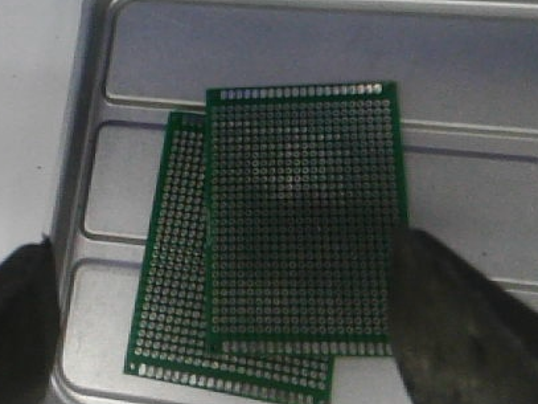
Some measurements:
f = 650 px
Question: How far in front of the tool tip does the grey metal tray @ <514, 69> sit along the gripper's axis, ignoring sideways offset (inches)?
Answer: 3.9

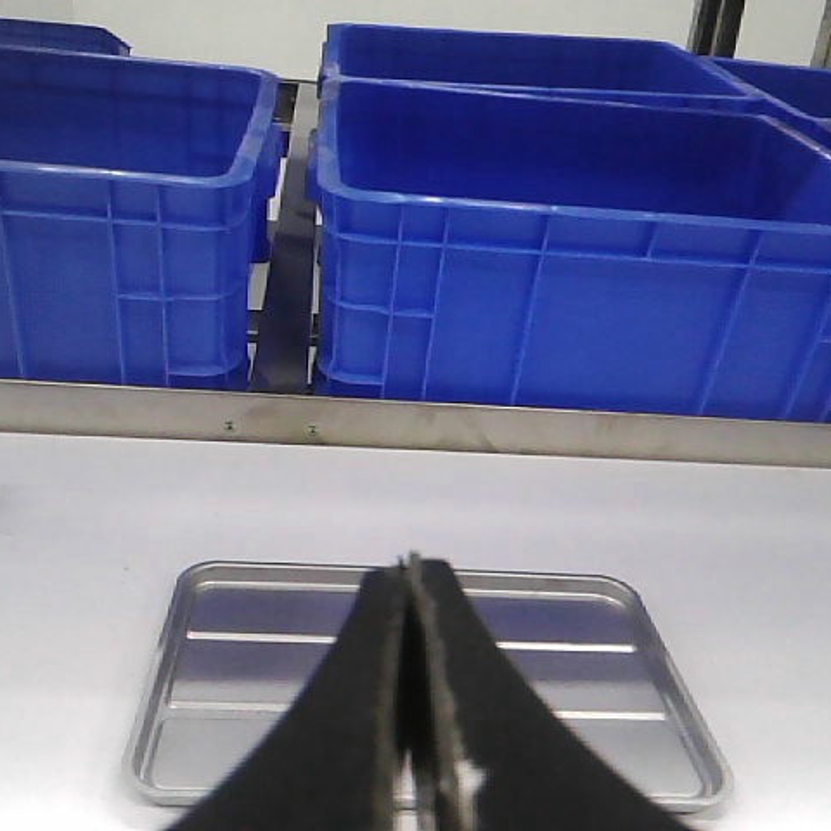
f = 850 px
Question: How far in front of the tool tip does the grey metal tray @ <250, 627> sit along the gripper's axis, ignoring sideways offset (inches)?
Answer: 9.7

